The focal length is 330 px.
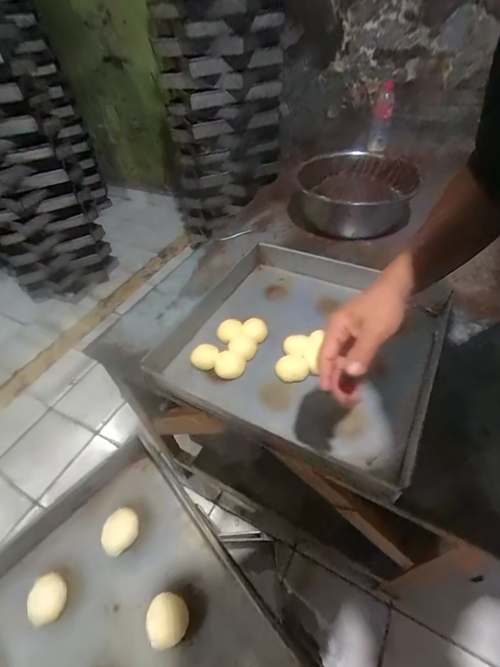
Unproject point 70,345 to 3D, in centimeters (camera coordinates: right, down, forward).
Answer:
(-102.2, 6.9, 186.9)

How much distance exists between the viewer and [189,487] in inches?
48.86

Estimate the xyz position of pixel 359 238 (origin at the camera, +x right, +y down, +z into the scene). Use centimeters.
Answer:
(30.2, -26.0, 90.4)

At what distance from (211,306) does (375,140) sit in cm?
116.2

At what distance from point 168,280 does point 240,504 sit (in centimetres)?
83.4

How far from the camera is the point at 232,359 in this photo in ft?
2.125

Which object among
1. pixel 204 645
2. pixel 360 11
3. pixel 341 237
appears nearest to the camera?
pixel 204 645

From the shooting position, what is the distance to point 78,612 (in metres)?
0.465

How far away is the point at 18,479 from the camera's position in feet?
4.558

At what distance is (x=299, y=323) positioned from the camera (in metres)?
0.763

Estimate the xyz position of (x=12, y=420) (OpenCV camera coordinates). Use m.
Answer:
(-1.082, 0.397, 1.496)

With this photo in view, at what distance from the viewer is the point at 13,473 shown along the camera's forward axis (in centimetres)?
139.3

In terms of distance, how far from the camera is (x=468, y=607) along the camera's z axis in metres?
0.979

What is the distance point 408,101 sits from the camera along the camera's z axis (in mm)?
1563

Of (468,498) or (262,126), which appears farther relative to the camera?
(262,126)

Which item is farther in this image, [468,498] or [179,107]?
[179,107]

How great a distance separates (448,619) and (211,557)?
94.7cm

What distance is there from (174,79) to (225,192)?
1.830 feet

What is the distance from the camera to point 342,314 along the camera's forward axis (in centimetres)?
37.9

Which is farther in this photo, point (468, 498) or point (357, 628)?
point (357, 628)

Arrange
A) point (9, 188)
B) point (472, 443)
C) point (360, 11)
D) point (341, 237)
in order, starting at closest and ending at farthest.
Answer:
point (472, 443), point (341, 237), point (360, 11), point (9, 188)

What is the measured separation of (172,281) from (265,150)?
1334 mm

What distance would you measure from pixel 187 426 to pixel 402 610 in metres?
0.870
